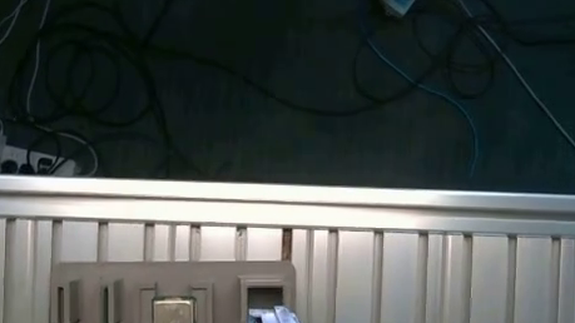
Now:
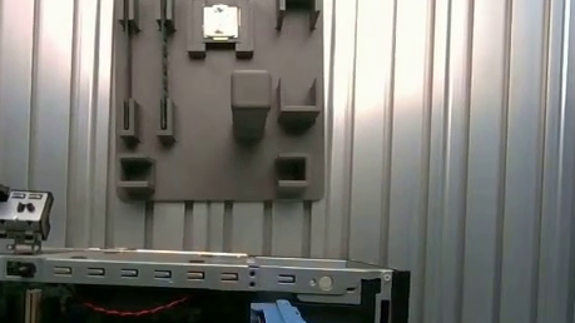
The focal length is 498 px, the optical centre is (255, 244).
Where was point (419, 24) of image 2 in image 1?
[407, 304]
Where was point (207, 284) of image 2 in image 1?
out of view
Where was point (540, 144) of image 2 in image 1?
out of view
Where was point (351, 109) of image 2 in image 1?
out of view
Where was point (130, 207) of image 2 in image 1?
out of view
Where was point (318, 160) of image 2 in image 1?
out of view
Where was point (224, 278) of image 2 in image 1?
out of view
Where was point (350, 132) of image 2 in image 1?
out of view
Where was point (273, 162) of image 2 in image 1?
out of view
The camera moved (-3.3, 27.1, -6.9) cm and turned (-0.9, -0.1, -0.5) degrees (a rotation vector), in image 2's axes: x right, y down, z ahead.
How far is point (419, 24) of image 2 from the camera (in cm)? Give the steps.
In image 1: (407, 304)
Lens distortion: small
Corrected for the turn = (407, 304) rotated by (0.9, 0.1, 0.5) degrees = (407, 297)
Disparity in y = 297 − 24 = 273 px
Pixels from centre = 297 − 244 = 53 px
Depth = (focal length × move down − pixels from centre × move ahead) / disparity = (498 × 27.1 − 53 × (-6.9)) / 273 = (13495.8 − (-365.7)) / 273 = 13861.5 / 273 = 50.8 cm
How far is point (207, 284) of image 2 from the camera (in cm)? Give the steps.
In image 1: out of view, so can't triangulate
Estimated depth ≈ 32.8 cm
